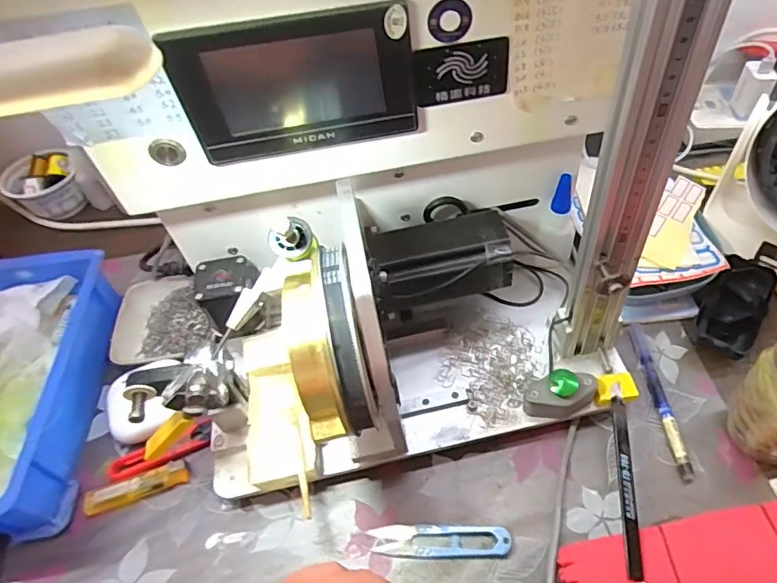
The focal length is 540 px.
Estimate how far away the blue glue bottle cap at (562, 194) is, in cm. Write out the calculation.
Opposite edges: (563, 172), (559, 215)
Actual span across the line of sight ≈ 3.8 cm
Apparent span = √((563 − 559)² + (215 − 172)²) = 43 px
Distance from the camera = focal length × actual span ÷ apparent span = 540 × 3.8 ÷ 43 = 47.7 cm
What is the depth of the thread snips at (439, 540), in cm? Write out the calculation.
Opposite edges: (373, 542), (512, 542)
Actual span across the line of sight ≈ 10.5 cm
Apparent span = 512 − 373 = 139 px
Distance from the camera = focal length × actual span ÷ apparent span = 540 × 10.5 ÷ 139 = 40.8 cm
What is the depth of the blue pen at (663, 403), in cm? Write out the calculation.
Opposite edges: (633, 324), (689, 482)
Actual span across the line of sight ≈ 14.4 cm
Apparent span = √((689 − 633)² + (482 − 324)²) = 168 px
Distance from the camera = focal length × actual span ÷ apparent span = 540 × 14.4 ÷ 168 = 46.3 cm
